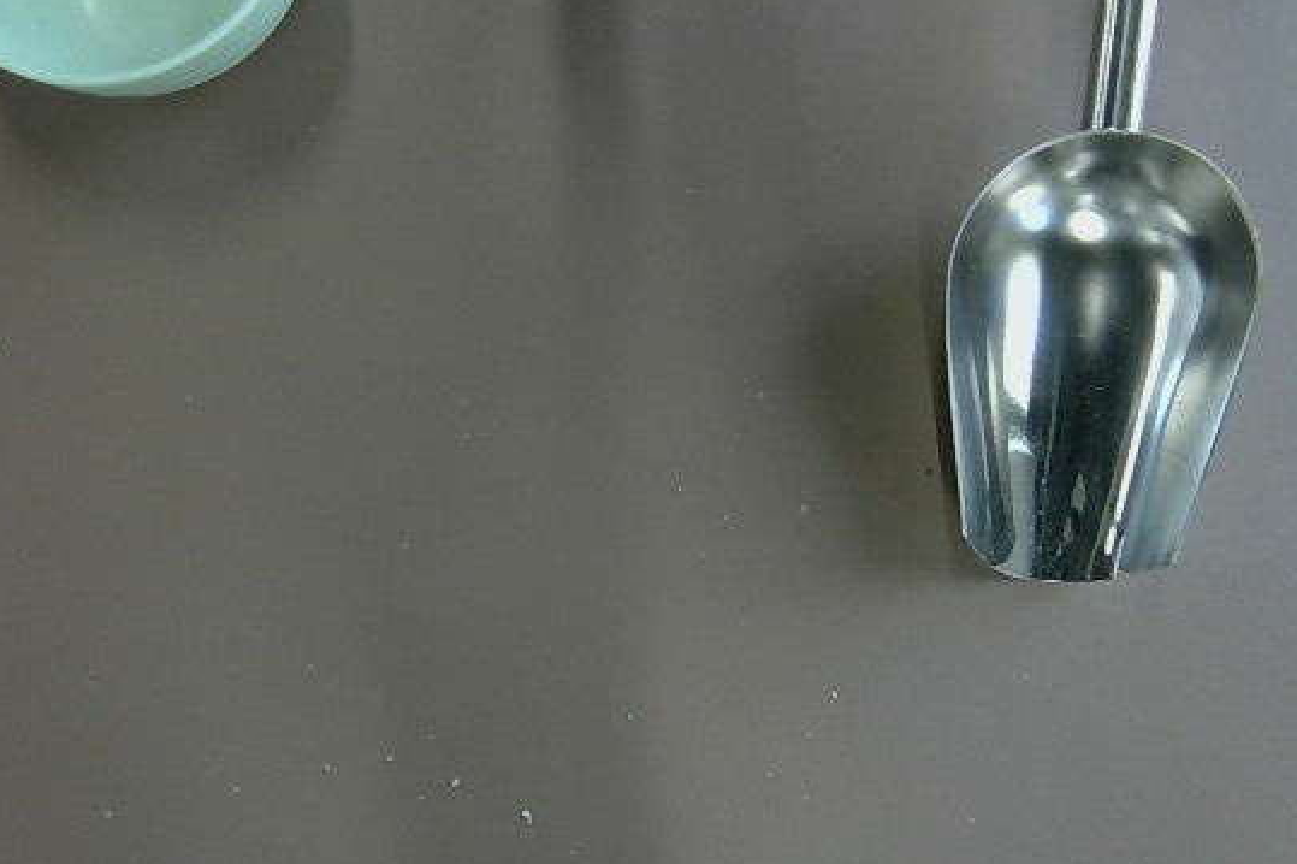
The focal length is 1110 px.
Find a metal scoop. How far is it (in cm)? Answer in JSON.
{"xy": [1108, 256], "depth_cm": 37.0}
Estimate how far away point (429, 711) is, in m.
0.389
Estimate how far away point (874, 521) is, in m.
0.389
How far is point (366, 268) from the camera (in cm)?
40.5
